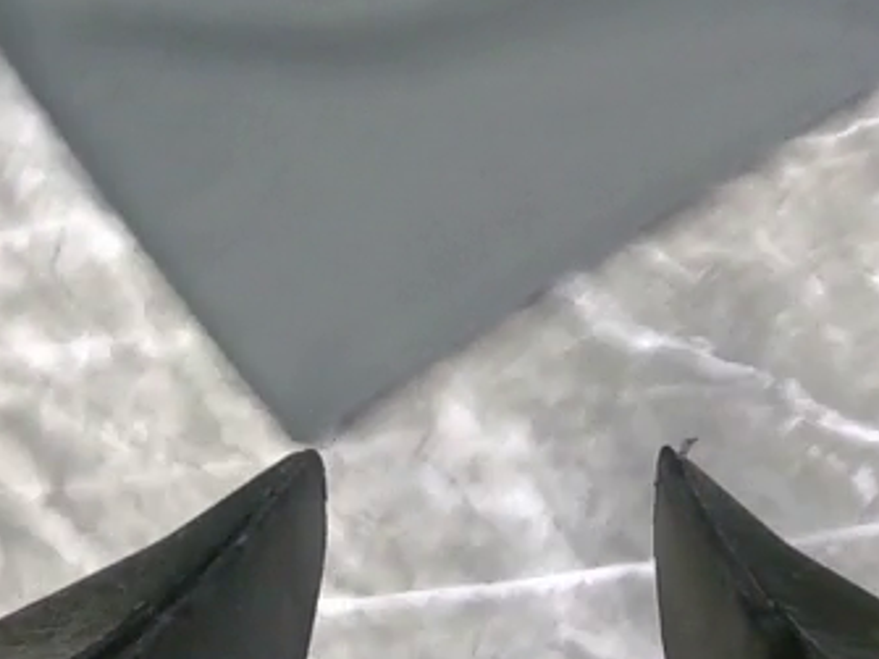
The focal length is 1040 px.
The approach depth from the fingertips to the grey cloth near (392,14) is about 12 cm.
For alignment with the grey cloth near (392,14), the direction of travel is left.
